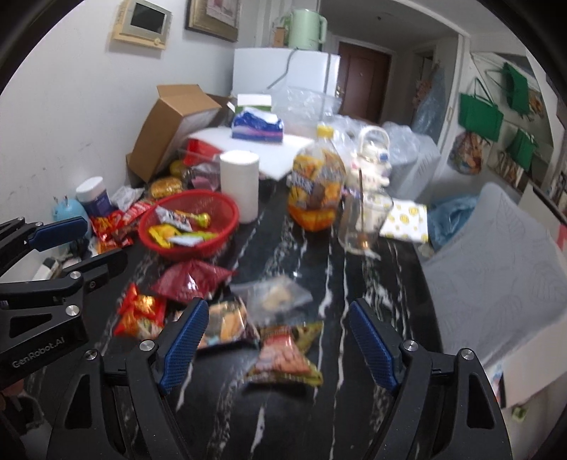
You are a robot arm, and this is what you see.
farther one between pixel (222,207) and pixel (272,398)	Pixel (222,207).
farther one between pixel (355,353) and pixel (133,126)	Pixel (133,126).
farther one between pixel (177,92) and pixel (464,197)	Pixel (464,197).
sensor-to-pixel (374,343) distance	3 in.
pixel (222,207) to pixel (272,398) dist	13 in.
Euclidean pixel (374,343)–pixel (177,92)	25 in.
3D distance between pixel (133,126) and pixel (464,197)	76 in.
